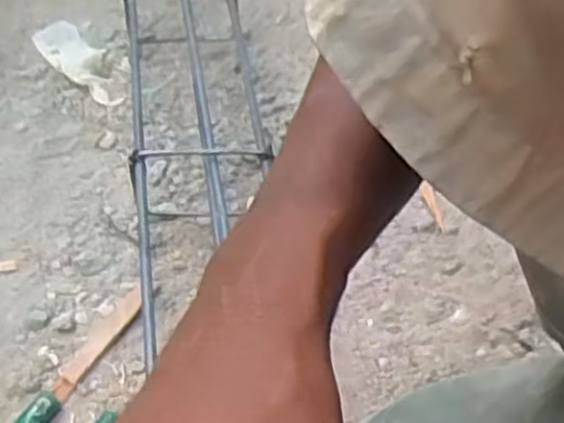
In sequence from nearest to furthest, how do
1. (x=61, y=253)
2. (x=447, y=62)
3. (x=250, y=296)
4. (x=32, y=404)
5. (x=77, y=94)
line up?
(x=447, y=62) < (x=250, y=296) < (x=32, y=404) < (x=61, y=253) < (x=77, y=94)

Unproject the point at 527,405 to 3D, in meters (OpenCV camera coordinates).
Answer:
(0.153, 0.121, 0.487)

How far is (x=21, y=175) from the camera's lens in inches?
28.79

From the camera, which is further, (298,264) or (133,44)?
(133,44)

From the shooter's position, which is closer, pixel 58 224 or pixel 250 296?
pixel 250 296

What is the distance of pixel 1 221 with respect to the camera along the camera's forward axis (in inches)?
26.86

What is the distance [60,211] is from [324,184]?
1.611ft

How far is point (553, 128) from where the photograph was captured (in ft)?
0.697

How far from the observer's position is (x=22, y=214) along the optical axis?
0.691 metres

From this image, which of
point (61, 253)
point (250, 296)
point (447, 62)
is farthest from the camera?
point (61, 253)

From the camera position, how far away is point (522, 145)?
0.216 meters

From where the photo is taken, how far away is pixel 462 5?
19.5 cm

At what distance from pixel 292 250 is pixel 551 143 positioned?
0.080 meters

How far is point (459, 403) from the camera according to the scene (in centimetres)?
51.3

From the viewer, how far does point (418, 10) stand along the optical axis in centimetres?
20.4

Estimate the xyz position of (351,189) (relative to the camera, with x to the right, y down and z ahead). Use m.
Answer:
(0.023, -0.007, 0.258)

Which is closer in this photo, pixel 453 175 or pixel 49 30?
pixel 453 175

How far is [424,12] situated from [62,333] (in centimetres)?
47.3

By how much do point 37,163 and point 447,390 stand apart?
446 mm

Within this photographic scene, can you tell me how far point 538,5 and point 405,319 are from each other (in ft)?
1.506

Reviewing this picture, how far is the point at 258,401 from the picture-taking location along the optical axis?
21.0cm

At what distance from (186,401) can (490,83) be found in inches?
4.56

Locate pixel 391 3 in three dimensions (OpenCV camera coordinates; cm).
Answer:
(2.8, -5.4, 20.8)
